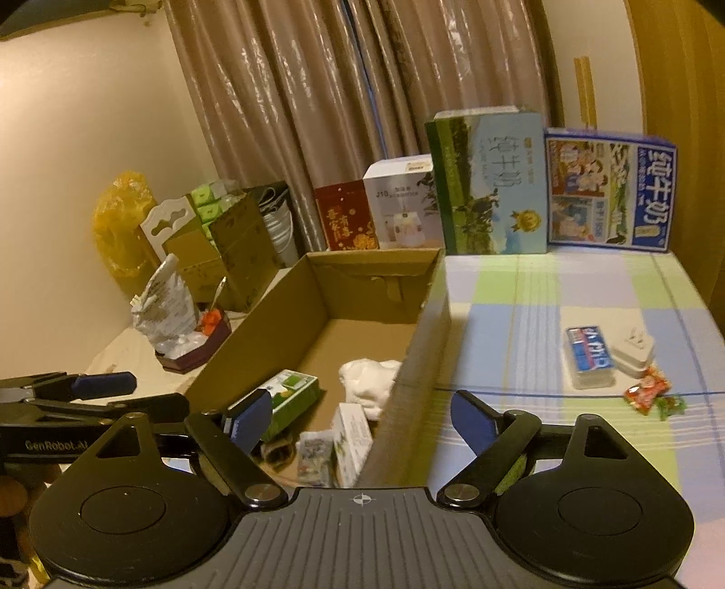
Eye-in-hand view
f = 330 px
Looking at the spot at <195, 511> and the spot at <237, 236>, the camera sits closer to the spot at <195, 511>.
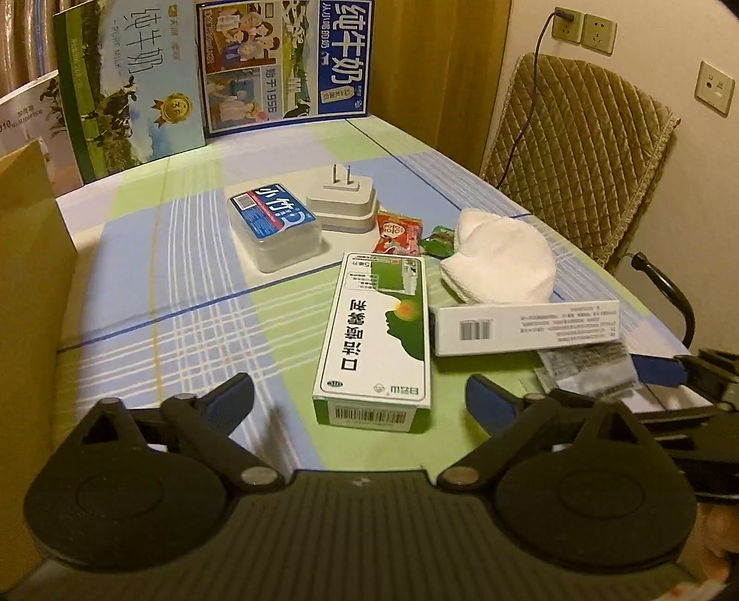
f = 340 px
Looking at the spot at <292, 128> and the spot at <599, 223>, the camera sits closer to the spot at <292, 128>.
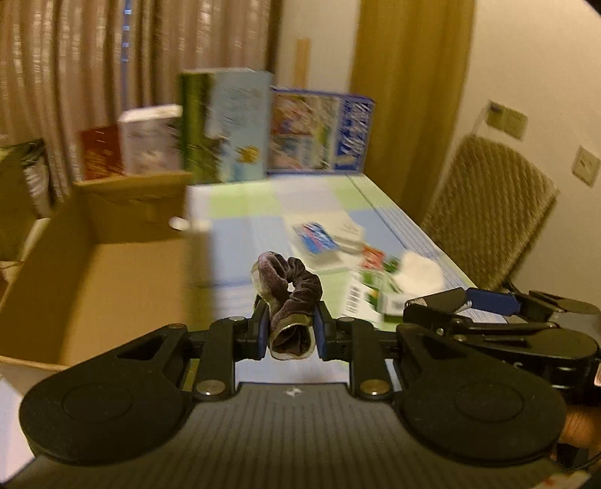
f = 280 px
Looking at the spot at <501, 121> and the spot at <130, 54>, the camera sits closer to the spot at <501, 121>.
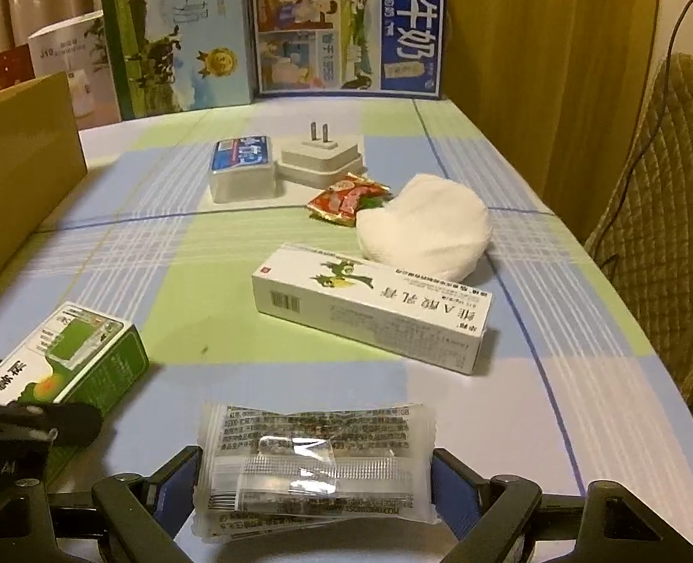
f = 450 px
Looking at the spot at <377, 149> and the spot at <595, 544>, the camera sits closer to the spot at <595, 544>.
